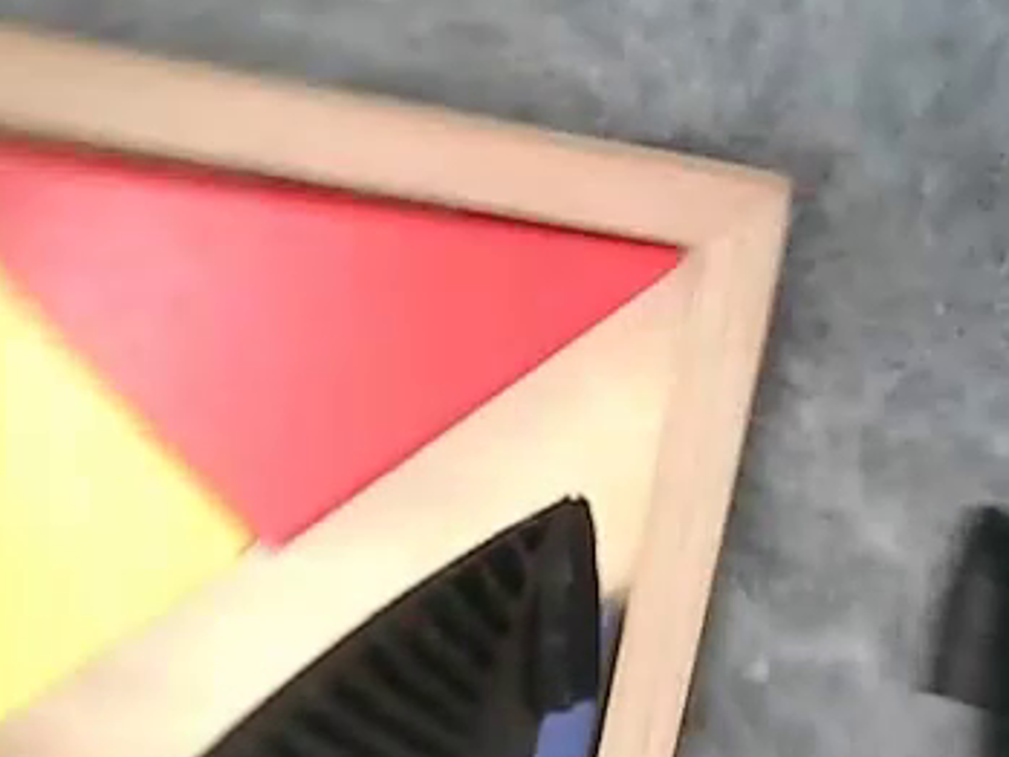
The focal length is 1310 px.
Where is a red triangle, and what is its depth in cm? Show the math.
Position in the image: (302, 336)
Endpoints: (237, 513), (290, 185)
Size in pixels = √((290 - 237)² + (513 - 185)²) = 332 px
Actual size ≈ 4.5 cm
Depth = focal length · actual size / size in pixels = 1310 · 4.5 / 332 = 17.8 cm
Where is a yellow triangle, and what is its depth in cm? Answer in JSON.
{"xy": [36, 527], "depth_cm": 17.6}
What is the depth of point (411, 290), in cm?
16.8
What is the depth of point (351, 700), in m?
0.10
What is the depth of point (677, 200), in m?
0.17
